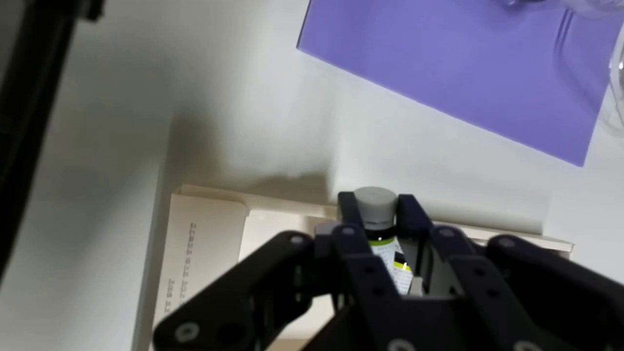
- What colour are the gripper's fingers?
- The gripper's fingers are black.
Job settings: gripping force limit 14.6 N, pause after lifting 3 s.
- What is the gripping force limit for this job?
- The gripping force limit is 14.6 N.
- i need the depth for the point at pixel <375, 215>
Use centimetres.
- 15.7 cm
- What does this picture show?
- A black gripper is around a small bottle with a pale cap, above an open box on a white surface.
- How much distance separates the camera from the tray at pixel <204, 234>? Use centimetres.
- 19.6 cm
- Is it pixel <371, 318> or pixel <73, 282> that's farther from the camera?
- pixel <73, 282>
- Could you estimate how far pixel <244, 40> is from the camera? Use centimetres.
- 19.5 cm
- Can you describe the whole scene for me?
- A black robotic gripper reaches in from the bottom of the view and closes around a capped bottle at a pale, open box. A flat purple sheet lies on the white surface beyond it, with some clear, shiny items near the top right. A dark, blurry bar runs along the left side.
